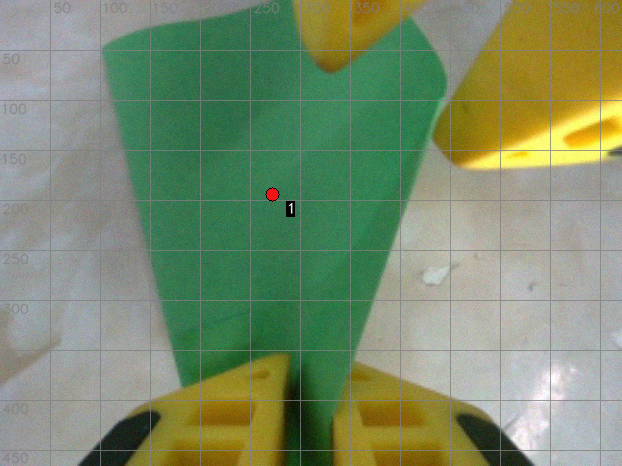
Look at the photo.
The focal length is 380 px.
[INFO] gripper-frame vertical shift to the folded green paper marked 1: Up by 3.2 cm
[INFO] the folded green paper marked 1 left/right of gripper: Left
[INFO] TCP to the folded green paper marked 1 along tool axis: 4.2 cm
